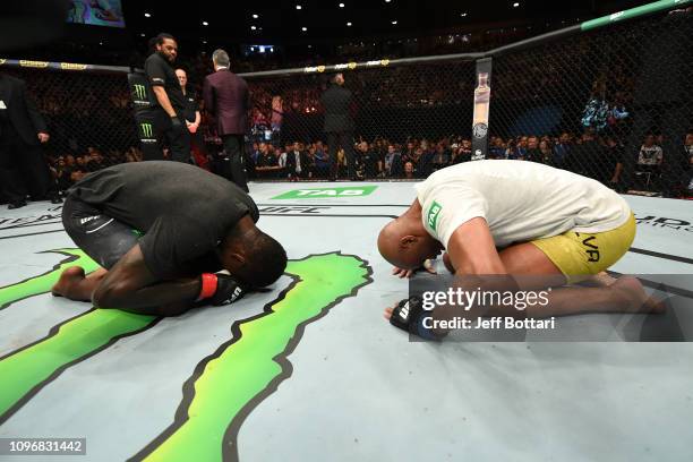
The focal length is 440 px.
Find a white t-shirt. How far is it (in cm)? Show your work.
Location: (518, 200)
Endpoints: (418, 196), (629, 207)
Apparent span = sqrt((629 - 418)^2 + (207 - 196)^2) = 211 px
Physical span ≈ 73.0 cm
Depth = focal length * physical span / apparent span = 440 * 73.0 / 211 = 152.2 cm
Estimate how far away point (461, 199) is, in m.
1.352
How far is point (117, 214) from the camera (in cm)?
180.6
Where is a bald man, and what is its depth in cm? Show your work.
Location: (519, 234)
Endpoints: (392, 221), (625, 250)
Apparent span = sqrt((625 - 392)^2 + (250 - 221)^2) = 235 px
Physical span ≈ 81.9 cm
Depth = focal length * physical span / apparent span = 440 * 81.9 / 235 = 153.3 cm
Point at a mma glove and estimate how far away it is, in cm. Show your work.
Location: (220, 289)
Endpoints: (202, 287), (245, 292)
Apparent span = sqrt((245 - 202)^2 + (292 - 287)^2) = 43 px
Physical span ≈ 17.8 cm
Depth = focal length * physical span / apparent span = 440 * 17.8 / 43 = 182.1 cm
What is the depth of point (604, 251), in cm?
153.0
